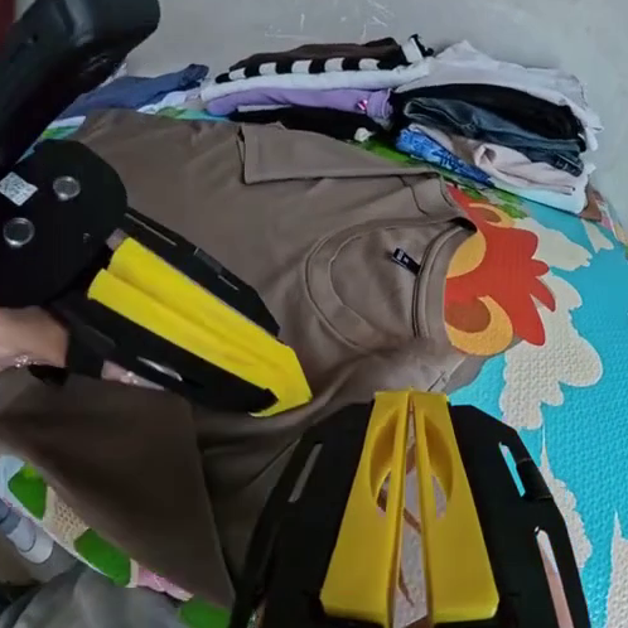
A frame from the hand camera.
Where along the depth axis is point <189, 530>, counting from the camera? Answer: Its depth is about 18.7 centimeters.
depth from camera for point <220, 445> Answer: 23.5 centimeters, roughly.
Can you tell how far point <320, 170> is from the camera? Answer: I'd estimate 54.3 centimeters.
What's the z-distance of point <356, 162> from the camera? Answer: Roughly 57.6 centimeters.
What's the depth of point <595, 334> in this frame? Answer: About 33.7 centimeters from the camera.
Point <610, 318> from point <494, 164>, distance? Answer: I'd say 36.7 centimeters.
which is deeper point <494, 164> or point <610, 318> Answer: My answer is point <494, 164>.
